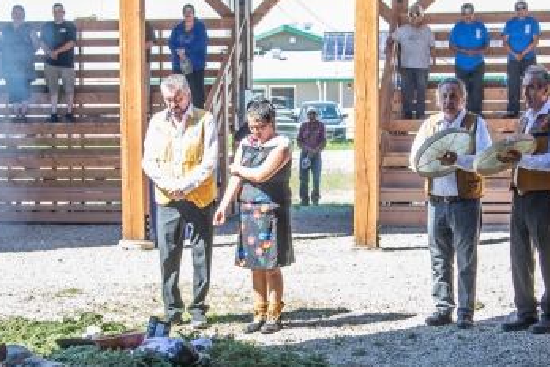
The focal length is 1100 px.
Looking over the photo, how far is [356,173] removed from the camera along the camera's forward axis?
11275 mm

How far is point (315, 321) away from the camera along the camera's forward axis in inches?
296

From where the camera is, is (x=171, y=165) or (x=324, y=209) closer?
(x=171, y=165)

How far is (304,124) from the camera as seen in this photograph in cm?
1631

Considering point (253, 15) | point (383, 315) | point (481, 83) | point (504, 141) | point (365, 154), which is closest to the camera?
point (504, 141)

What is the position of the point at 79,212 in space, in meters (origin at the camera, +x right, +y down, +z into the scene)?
(-2.68, 0.40, 15.40)

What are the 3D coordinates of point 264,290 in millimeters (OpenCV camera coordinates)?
(-65, 703, 7247)

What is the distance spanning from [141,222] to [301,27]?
132ft

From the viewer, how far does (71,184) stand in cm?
1612

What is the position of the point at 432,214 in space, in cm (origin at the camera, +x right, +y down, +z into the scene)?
(105, 21, 726)

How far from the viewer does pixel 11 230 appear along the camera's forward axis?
14.3 m

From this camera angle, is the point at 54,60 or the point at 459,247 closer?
the point at 459,247

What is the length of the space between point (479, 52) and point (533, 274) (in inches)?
312

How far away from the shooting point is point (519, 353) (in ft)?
20.5

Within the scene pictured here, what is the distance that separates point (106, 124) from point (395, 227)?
4.67 metres

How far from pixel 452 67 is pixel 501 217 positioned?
12.5 ft

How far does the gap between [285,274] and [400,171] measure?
16.4 ft

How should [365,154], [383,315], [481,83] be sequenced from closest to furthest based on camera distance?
[383,315]
[365,154]
[481,83]

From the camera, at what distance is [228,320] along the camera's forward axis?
25.0 ft

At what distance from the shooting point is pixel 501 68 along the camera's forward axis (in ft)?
56.5

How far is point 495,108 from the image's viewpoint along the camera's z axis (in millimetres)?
16062

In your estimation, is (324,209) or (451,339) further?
(324,209)

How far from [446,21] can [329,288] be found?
30.0 feet
